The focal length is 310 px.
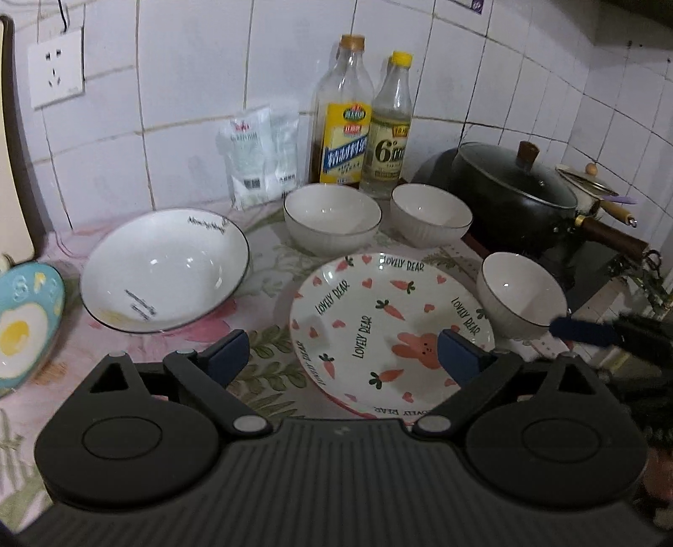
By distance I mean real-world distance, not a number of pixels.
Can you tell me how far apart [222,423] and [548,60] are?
0.960 meters

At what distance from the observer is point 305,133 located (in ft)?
1.531

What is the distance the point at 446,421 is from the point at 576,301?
0.641m

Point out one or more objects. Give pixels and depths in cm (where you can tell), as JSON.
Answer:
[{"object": "black pot", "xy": [517, 189], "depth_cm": 41.3}, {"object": "desk", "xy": [269, 370], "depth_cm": 26.3}, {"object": "blue egg plate", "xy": [25, 324]}, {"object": "carrot plate", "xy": [387, 328], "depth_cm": 31.0}, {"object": "white plate", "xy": [168, 269], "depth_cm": 32.9}]

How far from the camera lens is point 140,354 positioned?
0.246m

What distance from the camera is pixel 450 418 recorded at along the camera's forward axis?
6.2cm

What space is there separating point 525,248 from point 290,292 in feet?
1.273

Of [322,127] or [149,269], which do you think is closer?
[149,269]

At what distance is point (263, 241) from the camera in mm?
398

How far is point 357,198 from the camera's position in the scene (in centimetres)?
41.5

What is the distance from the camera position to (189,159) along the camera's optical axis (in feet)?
1.334

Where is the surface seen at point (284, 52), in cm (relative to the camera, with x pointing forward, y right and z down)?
(36.7, -7.6, -29.1)

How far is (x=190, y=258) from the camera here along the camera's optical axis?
1.150 feet

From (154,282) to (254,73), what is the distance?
0.993 feet

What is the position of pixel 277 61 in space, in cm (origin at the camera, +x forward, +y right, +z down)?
(37.2, -8.6, -27.8)

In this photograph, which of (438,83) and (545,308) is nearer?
(545,308)

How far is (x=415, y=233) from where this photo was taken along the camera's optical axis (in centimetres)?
39.7

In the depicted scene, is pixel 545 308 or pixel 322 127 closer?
pixel 545 308
